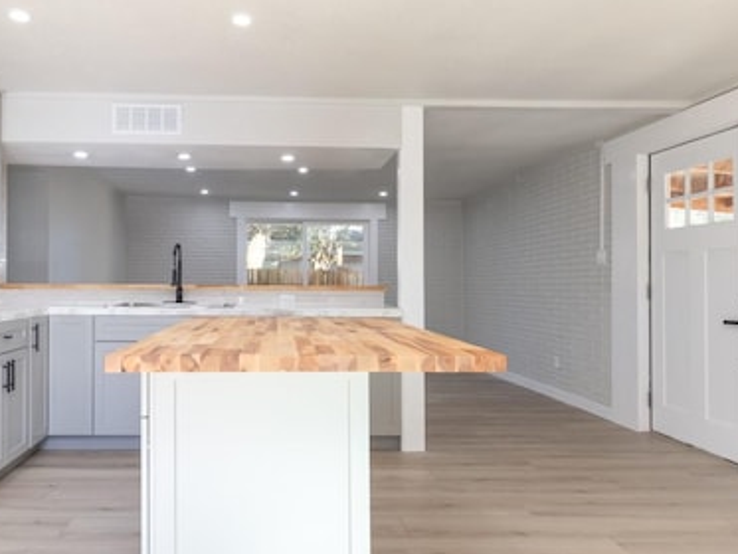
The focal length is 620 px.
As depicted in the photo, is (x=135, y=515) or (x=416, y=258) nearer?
(x=135, y=515)

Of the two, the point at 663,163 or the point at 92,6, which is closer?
the point at 92,6

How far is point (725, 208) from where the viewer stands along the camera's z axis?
4.20 meters

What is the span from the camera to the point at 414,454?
410 cm

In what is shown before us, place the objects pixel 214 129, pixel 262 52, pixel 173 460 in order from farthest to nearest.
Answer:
pixel 214 129
pixel 262 52
pixel 173 460

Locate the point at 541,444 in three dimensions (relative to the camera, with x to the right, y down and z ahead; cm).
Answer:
(115, 115, 446)

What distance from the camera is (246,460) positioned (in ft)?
5.29

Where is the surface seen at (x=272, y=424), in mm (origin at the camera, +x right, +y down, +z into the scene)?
(-262, 391, 1629)

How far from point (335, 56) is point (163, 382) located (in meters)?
2.28

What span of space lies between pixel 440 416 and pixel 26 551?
360 cm

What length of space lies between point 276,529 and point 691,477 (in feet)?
9.79

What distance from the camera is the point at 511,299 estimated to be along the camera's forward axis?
739cm

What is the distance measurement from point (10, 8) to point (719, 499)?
4.12 metres

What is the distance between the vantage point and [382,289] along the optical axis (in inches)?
182

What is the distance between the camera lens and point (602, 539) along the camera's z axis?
2782 mm

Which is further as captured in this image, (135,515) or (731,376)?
(731,376)

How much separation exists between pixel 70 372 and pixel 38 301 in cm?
65

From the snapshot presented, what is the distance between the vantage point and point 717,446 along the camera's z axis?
13.9 ft

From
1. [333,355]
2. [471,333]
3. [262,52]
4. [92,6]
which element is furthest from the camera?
[471,333]

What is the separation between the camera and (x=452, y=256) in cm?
910

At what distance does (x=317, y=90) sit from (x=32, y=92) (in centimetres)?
182

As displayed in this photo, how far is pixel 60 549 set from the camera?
2358 millimetres

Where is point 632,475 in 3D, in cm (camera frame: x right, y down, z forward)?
(147, 113, 375)
